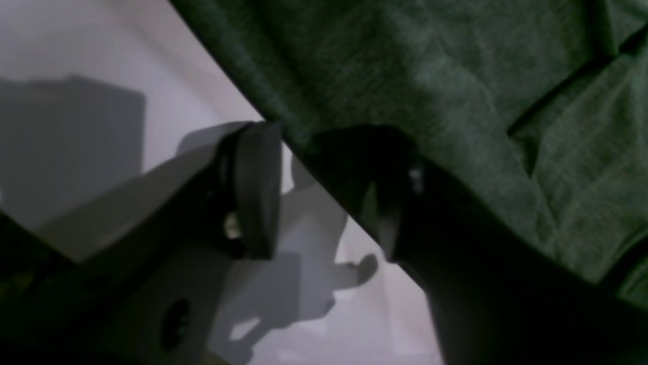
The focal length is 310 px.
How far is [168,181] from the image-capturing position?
0.10 metres

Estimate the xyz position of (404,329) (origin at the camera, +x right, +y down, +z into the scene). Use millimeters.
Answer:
(38, 69, 150)

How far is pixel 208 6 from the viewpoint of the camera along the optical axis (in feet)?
0.30

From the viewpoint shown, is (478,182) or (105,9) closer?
(105,9)

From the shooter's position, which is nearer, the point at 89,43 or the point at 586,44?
the point at 89,43

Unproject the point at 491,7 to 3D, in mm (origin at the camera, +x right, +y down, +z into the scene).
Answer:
(68, -71, 125)

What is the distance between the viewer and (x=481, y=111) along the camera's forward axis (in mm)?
120

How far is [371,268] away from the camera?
13.5 centimetres

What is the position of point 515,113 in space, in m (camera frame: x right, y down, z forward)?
(0.087, -0.031, 0.141)

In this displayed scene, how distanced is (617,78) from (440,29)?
99mm

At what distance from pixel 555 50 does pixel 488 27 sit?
0.128 ft

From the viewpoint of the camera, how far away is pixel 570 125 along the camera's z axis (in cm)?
14.6

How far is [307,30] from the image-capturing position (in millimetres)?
98

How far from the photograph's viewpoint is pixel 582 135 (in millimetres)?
150

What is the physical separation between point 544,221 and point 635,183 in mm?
68

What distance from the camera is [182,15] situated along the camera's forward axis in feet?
0.30

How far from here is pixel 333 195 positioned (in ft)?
0.39

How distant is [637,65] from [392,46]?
0.14 m

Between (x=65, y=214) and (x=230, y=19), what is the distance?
0.08 metres

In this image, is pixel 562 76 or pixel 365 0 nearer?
pixel 365 0

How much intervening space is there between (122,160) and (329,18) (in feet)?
0.26
